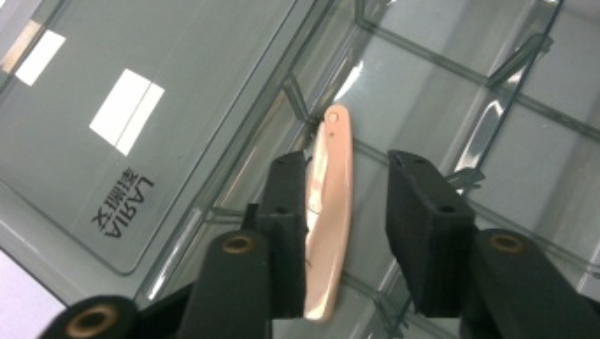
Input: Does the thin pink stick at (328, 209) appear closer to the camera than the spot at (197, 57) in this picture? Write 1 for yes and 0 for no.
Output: 1
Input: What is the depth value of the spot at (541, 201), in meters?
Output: 0.144
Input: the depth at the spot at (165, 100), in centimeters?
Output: 16.9
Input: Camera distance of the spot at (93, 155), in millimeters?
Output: 170
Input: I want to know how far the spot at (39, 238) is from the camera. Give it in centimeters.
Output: 16.8
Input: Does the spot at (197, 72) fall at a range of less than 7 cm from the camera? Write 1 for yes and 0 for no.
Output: 0
